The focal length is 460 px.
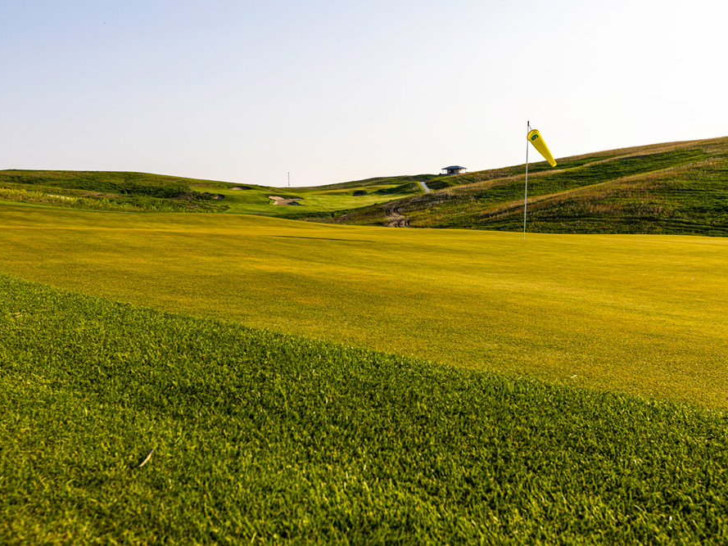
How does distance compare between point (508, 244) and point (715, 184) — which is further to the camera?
point (715, 184)

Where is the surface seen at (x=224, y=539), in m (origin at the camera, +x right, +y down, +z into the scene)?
(-0.75, 1.43, 2.42)

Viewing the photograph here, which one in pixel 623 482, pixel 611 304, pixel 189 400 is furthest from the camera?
pixel 611 304

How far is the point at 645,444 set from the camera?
11.3 feet

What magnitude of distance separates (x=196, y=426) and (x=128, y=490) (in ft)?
2.71

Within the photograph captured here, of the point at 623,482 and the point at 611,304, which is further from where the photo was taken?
the point at 611,304

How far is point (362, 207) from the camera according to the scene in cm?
7390

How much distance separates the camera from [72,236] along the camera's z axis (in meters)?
14.9

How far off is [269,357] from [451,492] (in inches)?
96.4

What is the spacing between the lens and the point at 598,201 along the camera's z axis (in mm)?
49420

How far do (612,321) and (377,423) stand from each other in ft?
15.3

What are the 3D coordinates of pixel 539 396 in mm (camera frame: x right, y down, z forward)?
(1552, 1098, 4093)

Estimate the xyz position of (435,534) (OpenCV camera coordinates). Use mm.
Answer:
(395, 1462, 2555)

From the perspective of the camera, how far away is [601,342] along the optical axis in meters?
5.67

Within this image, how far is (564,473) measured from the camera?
10.3ft

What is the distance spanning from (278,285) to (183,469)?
5.76 m

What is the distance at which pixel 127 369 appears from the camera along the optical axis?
14.3 feet

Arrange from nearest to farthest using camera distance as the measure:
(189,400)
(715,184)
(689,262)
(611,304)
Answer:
(189,400)
(611,304)
(689,262)
(715,184)

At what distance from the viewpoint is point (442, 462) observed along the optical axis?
126 inches

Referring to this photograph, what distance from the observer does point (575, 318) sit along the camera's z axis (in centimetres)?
684

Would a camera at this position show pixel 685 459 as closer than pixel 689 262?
Yes

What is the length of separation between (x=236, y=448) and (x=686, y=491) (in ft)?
9.86

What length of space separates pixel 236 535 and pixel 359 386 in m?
1.91
